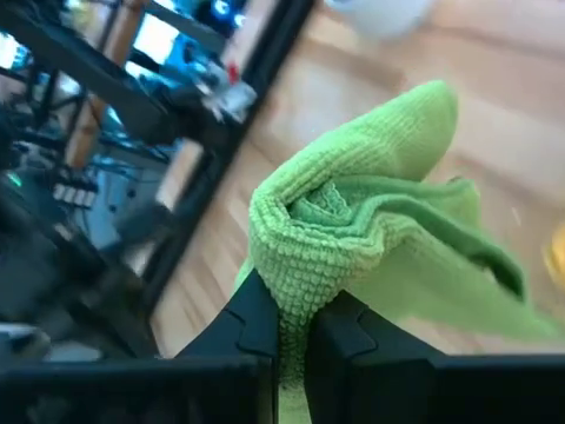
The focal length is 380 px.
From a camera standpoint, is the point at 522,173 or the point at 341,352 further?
the point at 522,173

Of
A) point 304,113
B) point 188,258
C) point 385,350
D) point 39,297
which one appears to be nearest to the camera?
point 385,350

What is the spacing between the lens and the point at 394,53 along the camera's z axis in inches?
16.44

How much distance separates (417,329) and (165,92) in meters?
0.398

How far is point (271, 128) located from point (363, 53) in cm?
15.8

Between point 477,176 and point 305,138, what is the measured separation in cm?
21.7

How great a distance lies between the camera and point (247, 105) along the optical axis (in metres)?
0.570

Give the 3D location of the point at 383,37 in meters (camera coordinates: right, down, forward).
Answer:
(0.110, -0.192, 0.426)

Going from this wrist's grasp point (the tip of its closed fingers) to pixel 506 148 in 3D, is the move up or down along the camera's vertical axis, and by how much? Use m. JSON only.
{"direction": "up", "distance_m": 0.069}

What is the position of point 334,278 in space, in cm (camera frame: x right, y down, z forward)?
(1.1, 1.4, 8.0)

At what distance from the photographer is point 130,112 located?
1.548 feet

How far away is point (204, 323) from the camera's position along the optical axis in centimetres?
54.9

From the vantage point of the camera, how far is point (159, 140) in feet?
1.635

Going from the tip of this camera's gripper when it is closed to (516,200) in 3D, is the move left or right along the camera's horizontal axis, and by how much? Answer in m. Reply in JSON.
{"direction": "right", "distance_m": 0.174}

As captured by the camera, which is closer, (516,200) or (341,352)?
(341,352)

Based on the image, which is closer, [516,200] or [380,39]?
[516,200]

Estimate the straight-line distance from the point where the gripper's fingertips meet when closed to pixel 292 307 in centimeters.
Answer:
2.8

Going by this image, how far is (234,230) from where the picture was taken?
0.548m

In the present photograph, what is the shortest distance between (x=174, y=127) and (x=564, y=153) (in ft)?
1.367

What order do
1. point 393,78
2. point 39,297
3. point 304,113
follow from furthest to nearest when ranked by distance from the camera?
1. point 304,113
2. point 393,78
3. point 39,297

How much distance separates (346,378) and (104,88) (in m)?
0.490

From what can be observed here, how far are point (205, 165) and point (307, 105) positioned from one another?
0.206m

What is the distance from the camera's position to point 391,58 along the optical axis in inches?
16.47

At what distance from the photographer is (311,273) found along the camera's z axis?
0.080 meters

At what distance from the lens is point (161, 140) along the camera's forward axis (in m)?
0.500

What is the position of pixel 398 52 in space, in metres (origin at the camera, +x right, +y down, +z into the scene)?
(0.123, -0.170, 0.414)

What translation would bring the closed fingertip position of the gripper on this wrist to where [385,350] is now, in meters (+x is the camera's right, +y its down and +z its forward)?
(0.013, 0.003, -0.048)
